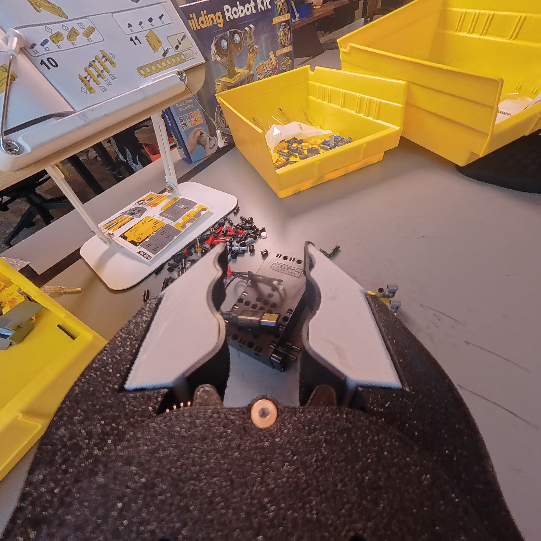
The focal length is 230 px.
Which one is closer up, the surface at column 216, row 235 or the surface at column 304, row 374? The surface at column 304, row 374.
Estimate how far from the lens the surface at column 193, row 292 is. 3.7 inches.
From where the camera sits, does the surface at column 52, row 309 lie nearer than the surface at column 44, row 244? True or false? True.
Any idea how far the surface at column 281, row 296 is from the surface at column 193, row 292? 5.0 inches.
Which one is farther, camera-wise: the surface at column 281, row 296 or the surface at column 181, row 213? The surface at column 181, row 213.
What distance separates the surface at column 304, row 374 from the surface at column 52, row 309? 7.9 inches.
how far is the surface at column 181, row 213 from the surface at column 44, row 244 in real life 10.2 inches.
